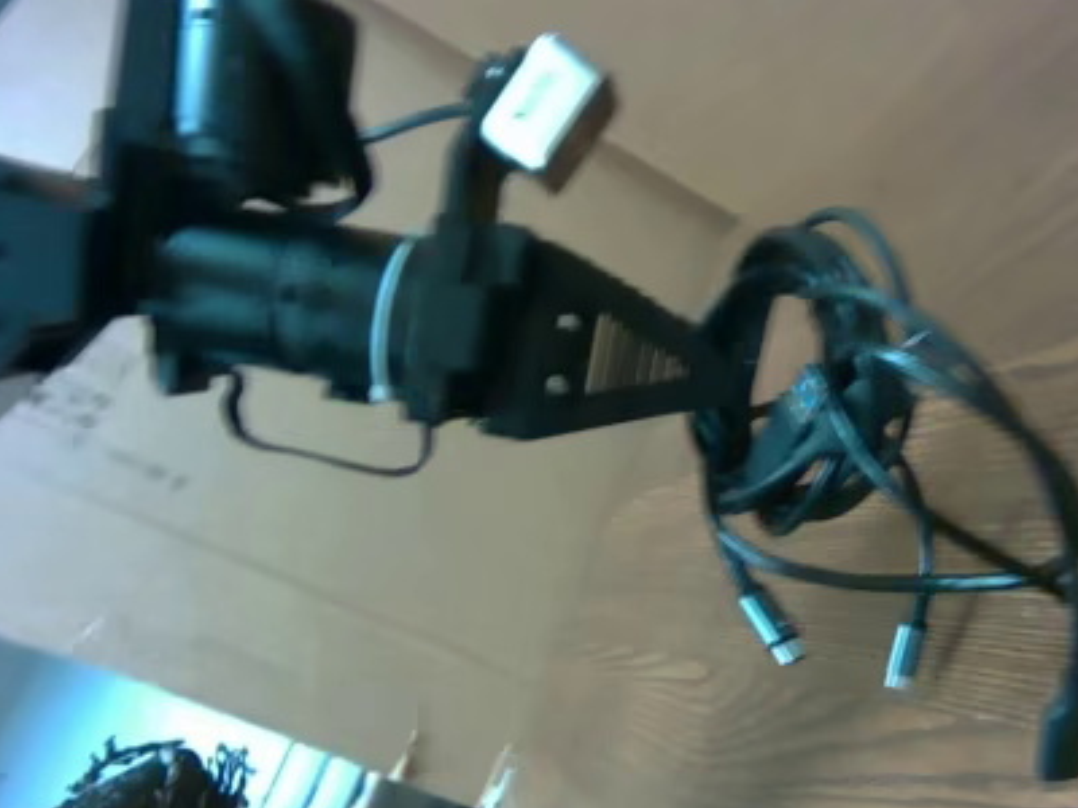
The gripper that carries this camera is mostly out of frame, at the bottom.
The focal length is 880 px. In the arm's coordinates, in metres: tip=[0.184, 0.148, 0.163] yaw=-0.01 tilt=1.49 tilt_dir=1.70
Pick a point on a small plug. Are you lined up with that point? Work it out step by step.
Small plug: at (912, 631)
Spot straight below the gripper: right of the picture
Error right in the picture ≈ -0.096 m
Error up in the picture ≈ 0.204 m
Picture right, in the arm's axes = (cos(yaw), sin(yaw)) = (cos(-0.01), sin(-0.01)) = (1.000, -0.010)
Picture up, in the arm's axes = (-sin(yaw), cos(yaw)) = (0.010, 1.000)
Move = error right × picture right + error up × picture up = -0.096 × (1.000, -0.010) + 0.204 × (0.010, 1.000) = (-0.094, 0.205) m
New position = tip + move = (0.184, 0.148) + (-0.094, 0.205) = (0.090, 0.353) m
Length of the move = √((-0.094)² + 0.205²) = 0.226 m
Lined up (within 0.02 m)? 0.226 ≥ 0.02, so no
